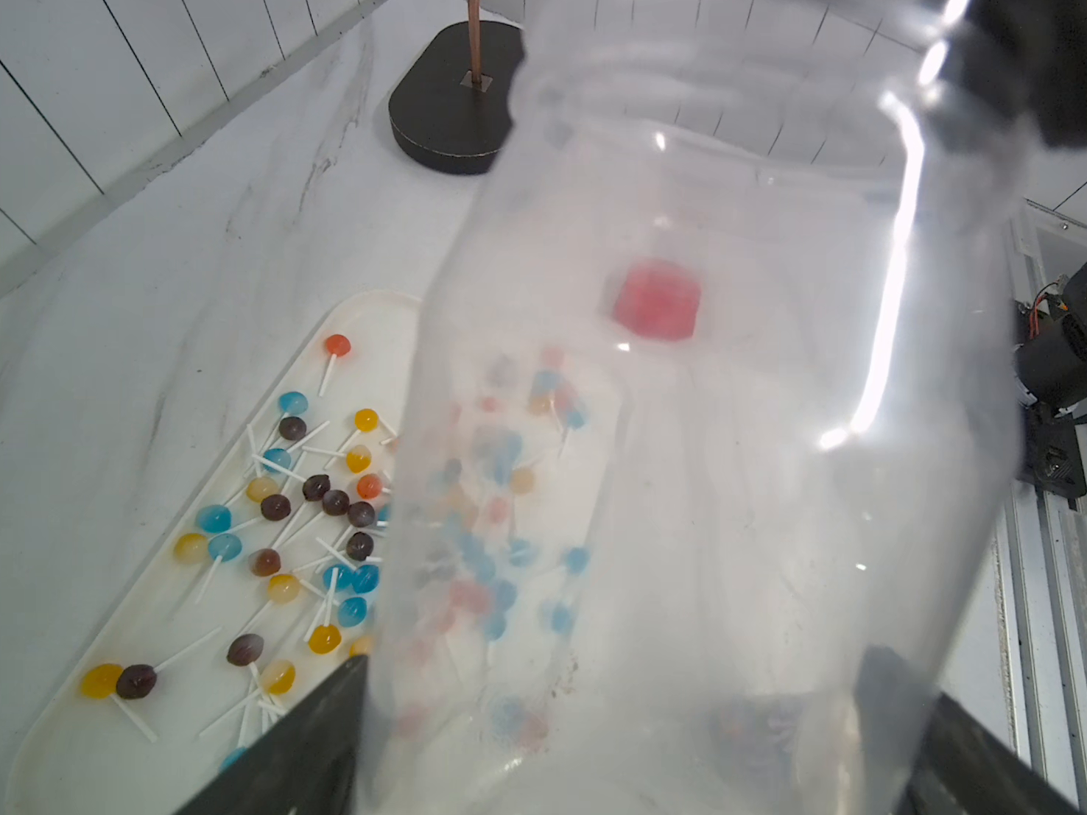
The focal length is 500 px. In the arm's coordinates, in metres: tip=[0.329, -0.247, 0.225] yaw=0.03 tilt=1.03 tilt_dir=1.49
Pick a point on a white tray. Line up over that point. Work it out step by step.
White tray: at (97, 782)
Spot straight below the gripper: (547, 705)
Offset right in the picture ≈ -0.197 m
Offset up in the picture ≈ -0.027 m
Picture right, in the arm's axes = (cos(yaw), sin(yaw)) = (cos(0.03), sin(0.03)) = (1.000, 0.030)
Picture up, in the arm's axes = (-sin(yaw), cos(yaw)) = (-0.030, 1.000)
Move = offset right · picture right + offset up · picture up = -0.197 · (1.000, 0.030) + (-0.027) · (-0.030, 1.000) = (-0.196, -0.033) m
New position = tip + move = (0.329, -0.247) + (-0.196, -0.033) = (0.133, -0.280) m
Distance to move = √((-0.196)² + (-0.033)²) = 0.199 m
Lined up before the move (within 0.02 m)? 0.199 ≥ 0.02, so no
